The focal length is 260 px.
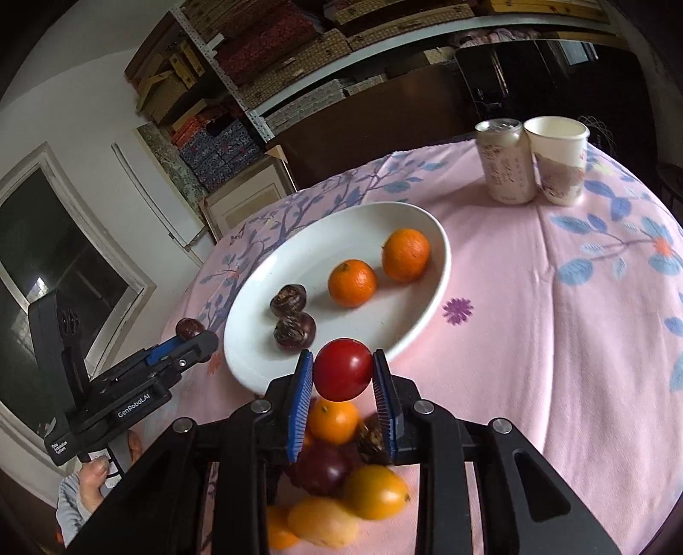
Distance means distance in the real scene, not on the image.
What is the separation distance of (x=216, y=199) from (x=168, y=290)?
578 mm

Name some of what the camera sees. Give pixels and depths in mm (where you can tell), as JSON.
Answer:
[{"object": "paper cup", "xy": [559, 160]}, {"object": "red tomato", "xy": [342, 369], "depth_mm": 111}, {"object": "drink can", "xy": [506, 162], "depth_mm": 210}]

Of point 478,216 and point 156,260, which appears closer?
point 478,216

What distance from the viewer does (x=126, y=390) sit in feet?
0.360

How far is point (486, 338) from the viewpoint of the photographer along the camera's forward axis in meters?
0.172

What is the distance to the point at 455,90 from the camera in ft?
2.355

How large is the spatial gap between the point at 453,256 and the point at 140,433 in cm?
51.0

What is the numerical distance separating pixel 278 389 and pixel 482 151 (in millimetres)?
286

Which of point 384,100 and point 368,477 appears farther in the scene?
point 384,100

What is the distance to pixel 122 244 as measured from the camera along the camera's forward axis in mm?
993

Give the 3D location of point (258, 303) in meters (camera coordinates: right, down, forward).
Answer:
(-0.109, 0.015, 0.327)

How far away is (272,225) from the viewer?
0.538 m

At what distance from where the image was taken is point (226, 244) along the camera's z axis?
64.3cm

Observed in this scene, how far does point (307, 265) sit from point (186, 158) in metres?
1.537

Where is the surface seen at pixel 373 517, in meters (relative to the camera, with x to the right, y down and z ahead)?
(0.017, 0.125, 0.105)

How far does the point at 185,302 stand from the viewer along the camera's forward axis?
499 mm

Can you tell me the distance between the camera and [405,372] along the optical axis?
189 mm

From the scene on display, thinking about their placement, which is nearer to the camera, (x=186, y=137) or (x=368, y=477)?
(x=368, y=477)
